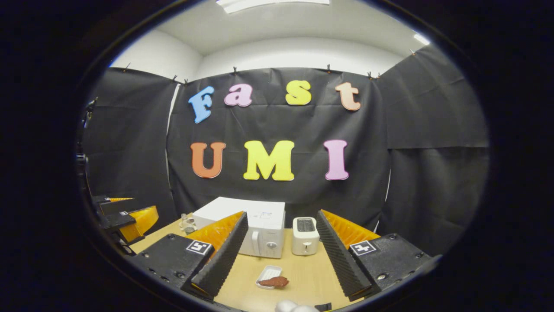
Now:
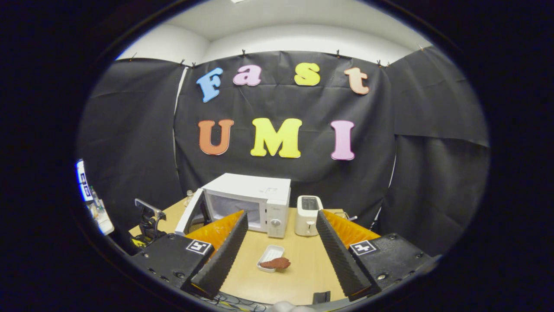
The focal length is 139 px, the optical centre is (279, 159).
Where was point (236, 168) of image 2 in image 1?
[229, 192]
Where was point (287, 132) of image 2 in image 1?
[280, 155]
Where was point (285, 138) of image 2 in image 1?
[277, 161]
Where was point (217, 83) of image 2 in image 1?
[208, 103]
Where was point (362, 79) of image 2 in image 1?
[354, 95]
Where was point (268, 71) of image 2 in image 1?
[259, 91]
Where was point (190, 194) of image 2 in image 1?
[184, 217]
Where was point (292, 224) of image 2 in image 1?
[289, 245]
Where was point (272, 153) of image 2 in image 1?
[266, 176]
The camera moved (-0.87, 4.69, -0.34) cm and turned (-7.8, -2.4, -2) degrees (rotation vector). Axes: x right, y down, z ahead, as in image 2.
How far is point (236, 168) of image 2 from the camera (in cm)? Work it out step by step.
Match in image 1: (229, 192)
Lens distortion: too large to triangulate
Depth by eye: about 103.3 cm
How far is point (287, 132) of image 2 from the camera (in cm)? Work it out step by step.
Match in image 1: (280, 155)
Lens distortion: small
With the camera's turn undone = (280, 155) rotated by (7.8, 2.4, 2) degrees = (286, 136)
Shift in y = 136 - 132 = 4 px, too small to triangulate
Depth by eye: about 97.6 cm
